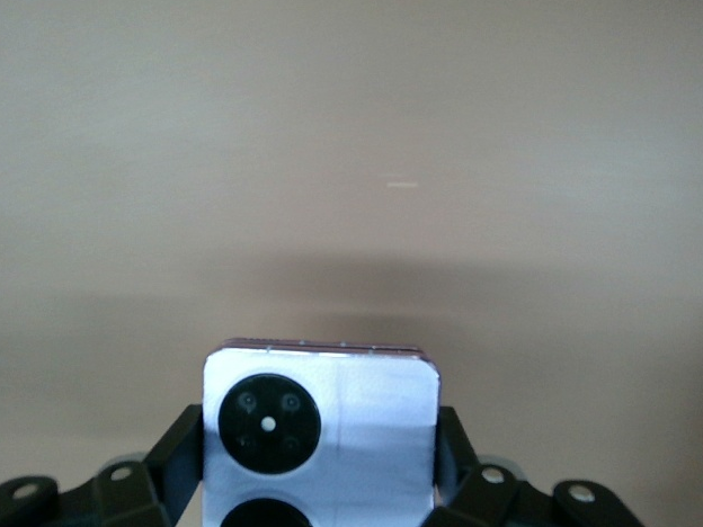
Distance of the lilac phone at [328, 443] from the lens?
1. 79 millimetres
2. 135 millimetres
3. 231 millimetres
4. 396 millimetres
2.

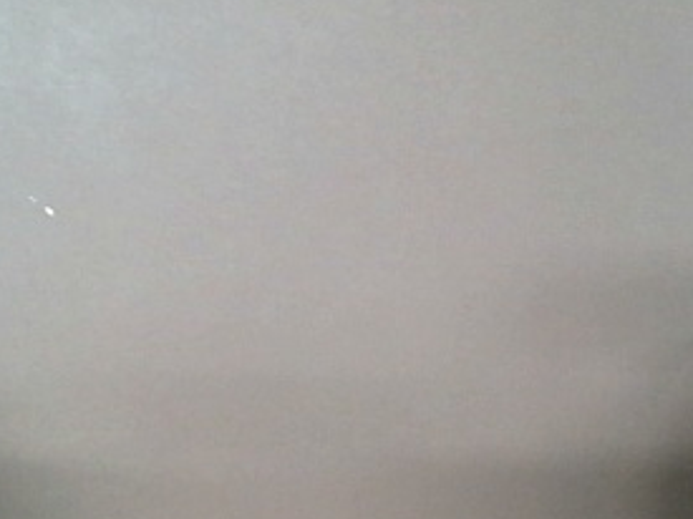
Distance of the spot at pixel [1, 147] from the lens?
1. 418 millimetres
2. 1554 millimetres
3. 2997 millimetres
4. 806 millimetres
1.

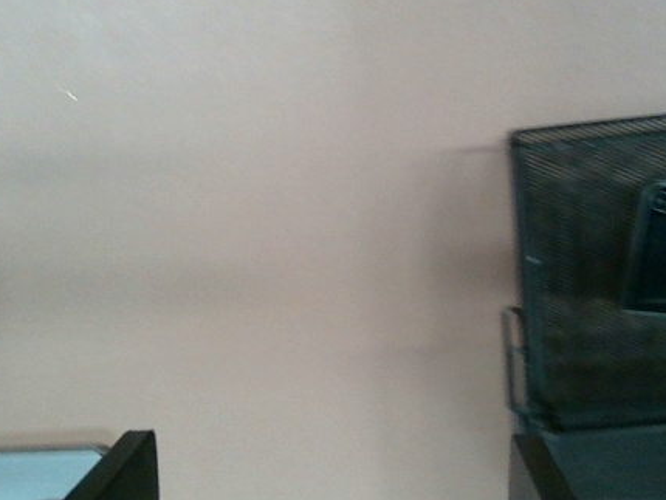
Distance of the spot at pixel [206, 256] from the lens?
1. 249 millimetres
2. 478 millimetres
2.

